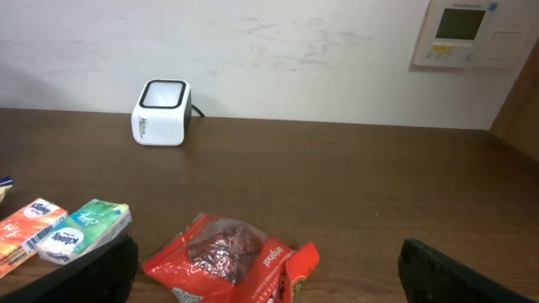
1. From the camera's view, which way should the gripper move to get away from the packet at pixel (94, 224): right or left?
right
2. Suppose the orange box at pixel (30, 223) and a cup placed at the exact middle of the image trade positions. Which way does the orange box at pixel (30, 223) travel, right or left?
right
